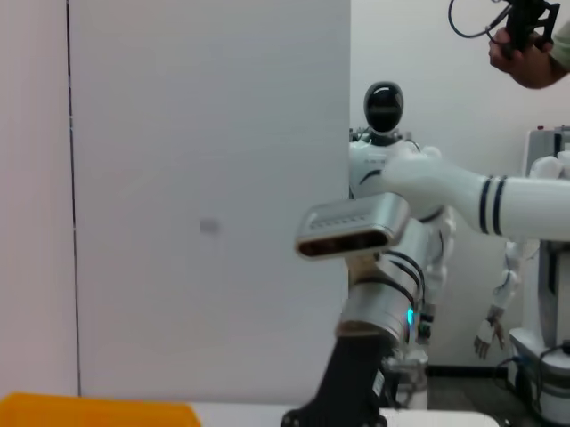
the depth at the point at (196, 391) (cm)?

80 cm

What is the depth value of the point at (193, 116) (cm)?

77 cm

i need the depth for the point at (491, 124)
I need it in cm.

271 cm

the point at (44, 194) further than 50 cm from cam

Yes

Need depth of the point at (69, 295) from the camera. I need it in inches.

31 in

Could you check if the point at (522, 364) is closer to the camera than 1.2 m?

No

